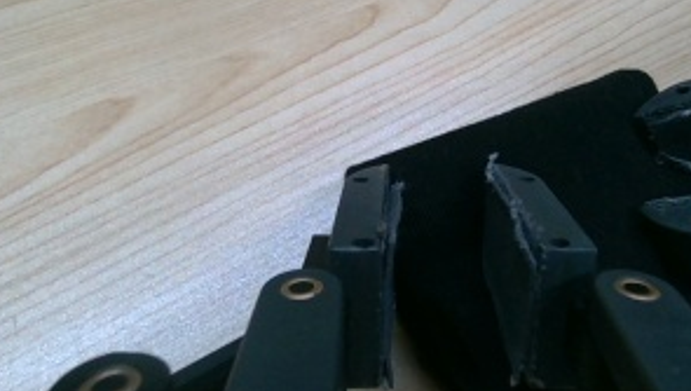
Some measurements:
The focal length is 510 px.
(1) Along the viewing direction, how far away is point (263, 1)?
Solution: Somewhere near 16.9 centimetres.
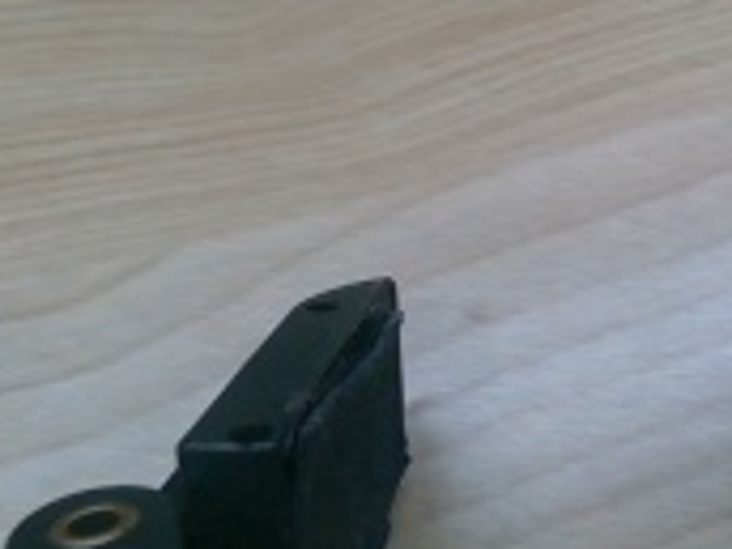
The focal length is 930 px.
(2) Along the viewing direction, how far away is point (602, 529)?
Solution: Somewhere near 10.1 centimetres.
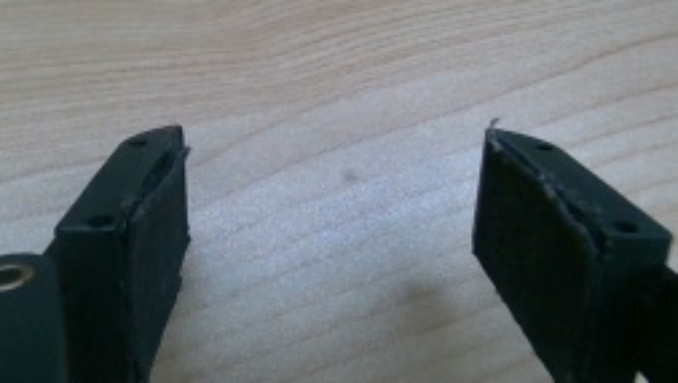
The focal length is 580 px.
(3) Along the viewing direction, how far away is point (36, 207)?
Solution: Somewhere near 11.0 centimetres.
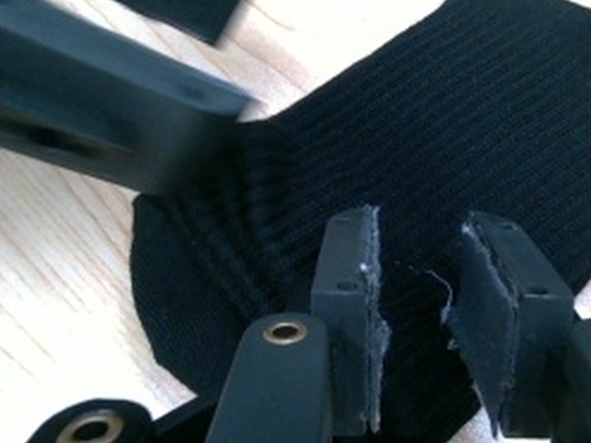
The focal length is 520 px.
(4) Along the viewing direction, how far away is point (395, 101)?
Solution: Somewhere near 12.5 centimetres.
